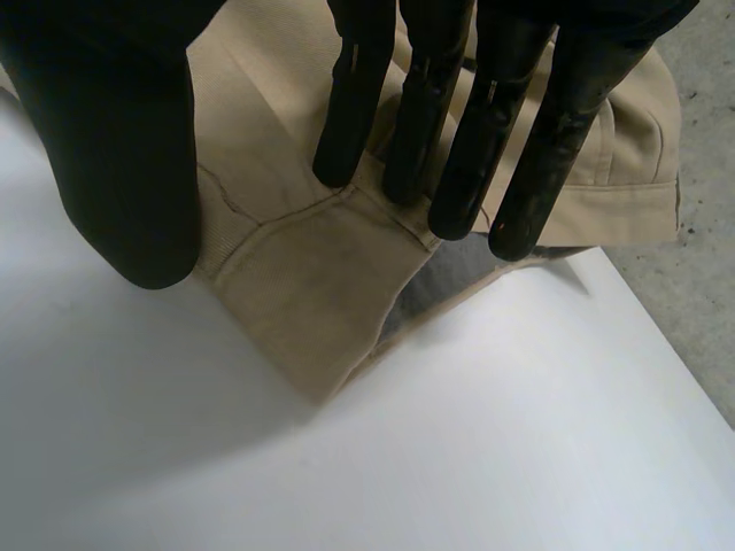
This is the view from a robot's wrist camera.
Is distance camera to the point at (680,352) smaller than 0.2 metres? Answer in JSON.
Answer:
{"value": false}
How far apart, point to point, are the point at (687,412) and the point at (608,409) in m? Answer in JSON.
Answer:
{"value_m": 0.134}
How far off is the point at (649,286) from whoever took this picture in m? Answer in JSON.
Answer:
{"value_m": 0.478}
From the camera, how far is the point at (644,295) in m? Answer in JSON.
Answer:
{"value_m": 0.481}
